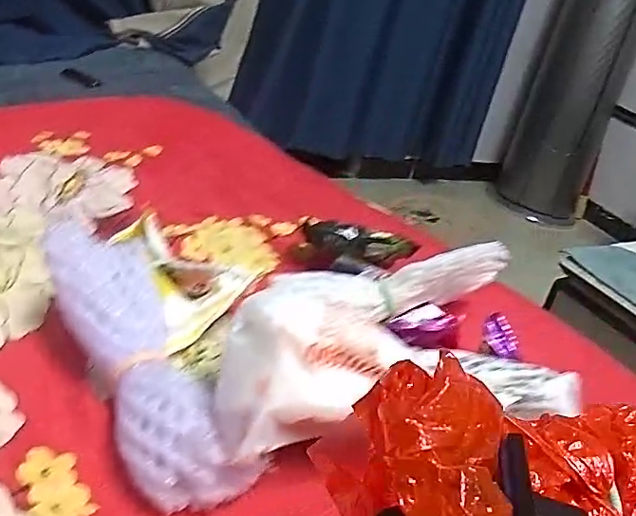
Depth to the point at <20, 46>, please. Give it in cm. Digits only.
128.2
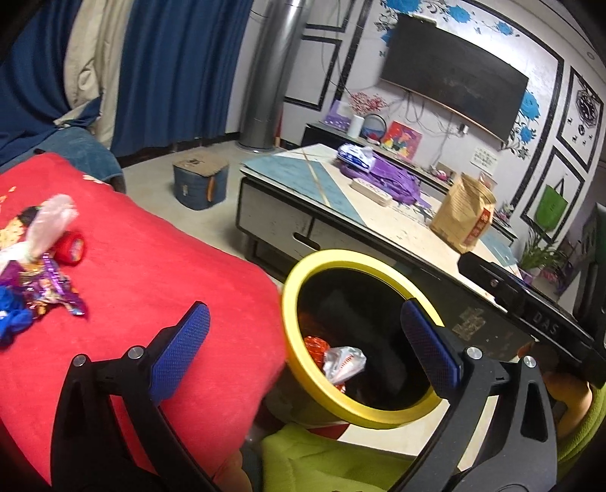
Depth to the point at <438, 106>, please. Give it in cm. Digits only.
148.5
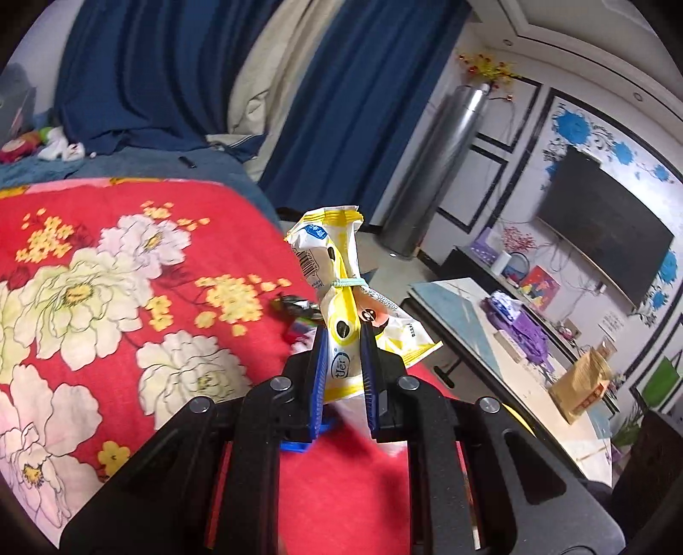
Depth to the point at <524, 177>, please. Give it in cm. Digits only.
179.4
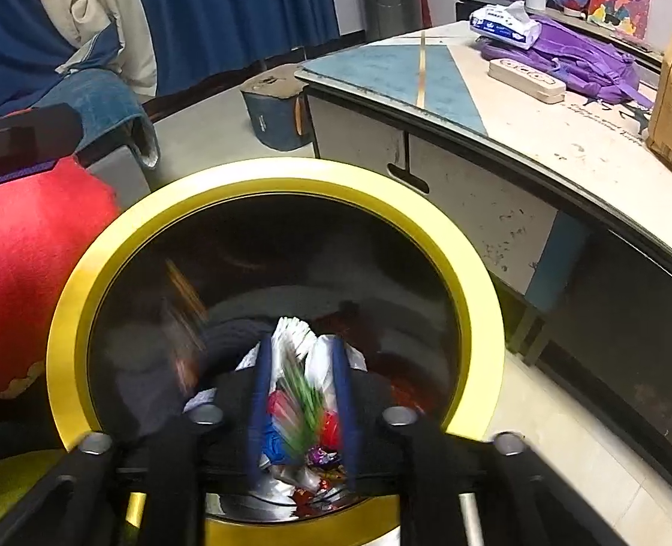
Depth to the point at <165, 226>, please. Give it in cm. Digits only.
25.5
